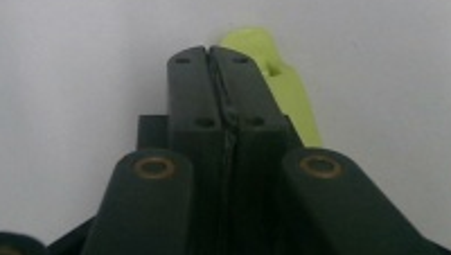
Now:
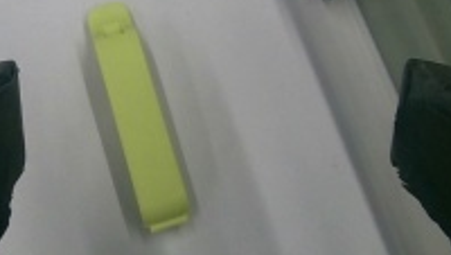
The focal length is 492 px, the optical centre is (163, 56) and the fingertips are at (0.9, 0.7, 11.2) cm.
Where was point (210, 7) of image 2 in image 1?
[383, 38]
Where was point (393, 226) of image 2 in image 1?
out of view
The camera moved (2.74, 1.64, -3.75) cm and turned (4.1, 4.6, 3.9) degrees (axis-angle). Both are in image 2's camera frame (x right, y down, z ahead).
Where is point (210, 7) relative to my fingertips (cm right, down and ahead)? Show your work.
Match in image 1: (383, 38)
Lens distortion: small
Corrected for the turn = (383, 38) rotated by (-4.1, -4.6, -3.9) degrees = (336, 60)
Parallax in x = 336 − 210 = 126 px
Pixels from centre = 336 − 163 = 173 px
Depth = (focal length × move right − pixels from centre × move ahead) ÷ parallax = (492 × 2.74 − 173 × (-3.75)) ÷ 126 = (1348.08 − (-648.75)) ÷ 126 = 1996.83 ÷ 126 = 15.8 cm
Right of the camera = (x − centre x) × depth ÷ focal length = (210 − 163) × 15.8 ÷ 492 = 1.5 cm
Down from the camera = (y − centre y) × depth ÷ focal length = (7 − 56) × 15.8 ÷ 492 = -1.6 cm
From the fingertips = (right, down, depth) − fingertips = (1.5, -1.6, 15.8) − (0.9, 0.7, 11.2) = (0.6, -2.3, 4.6) cm
Between the fingers? no
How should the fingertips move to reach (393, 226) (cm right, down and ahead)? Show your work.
Match in image 1: out of view, so can't triangulate
Depth ≈ 13.8 cm
Right of the camera = (x − centre x) × depth ÷ focal length = (393 − 163) × 13.8 ÷ 492 = 6.5 cm
Down from the camera = (y − centre y) × depth ÷ focal length = (226 − 56) × 13.8 ÷ 492 = 4.8 cm
From the fingertips = (right, down, depth) − fingertips = (6.5, 4.8, 13.8) − (0.9, 0.7, 11.2) = (5.6, 4.1, 2.6) cm
Between the fingers? no
